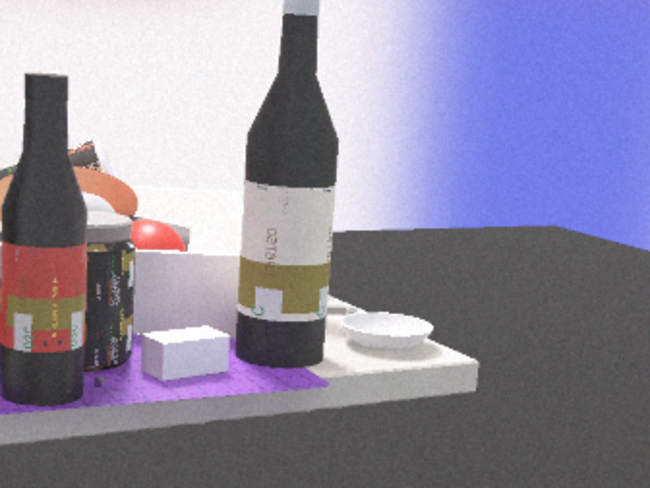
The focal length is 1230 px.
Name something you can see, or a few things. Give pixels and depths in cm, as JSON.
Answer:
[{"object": "block", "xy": [184, 353], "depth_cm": 96.4}, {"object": "bottle", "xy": [43, 258], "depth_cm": 85.4}, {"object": "bowl", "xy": [385, 326], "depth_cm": 114.3}]

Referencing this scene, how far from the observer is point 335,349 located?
1.084 meters

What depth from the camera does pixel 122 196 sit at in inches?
48.27

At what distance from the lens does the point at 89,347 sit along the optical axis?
95.6 cm

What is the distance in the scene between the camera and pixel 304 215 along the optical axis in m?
0.992

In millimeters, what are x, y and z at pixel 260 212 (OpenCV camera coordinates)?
(-52, -25, 996)

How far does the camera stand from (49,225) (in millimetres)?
851

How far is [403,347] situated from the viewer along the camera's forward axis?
1085 millimetres

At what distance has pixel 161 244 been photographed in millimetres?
1153

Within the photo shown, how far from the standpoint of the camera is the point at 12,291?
86.3 centimetres
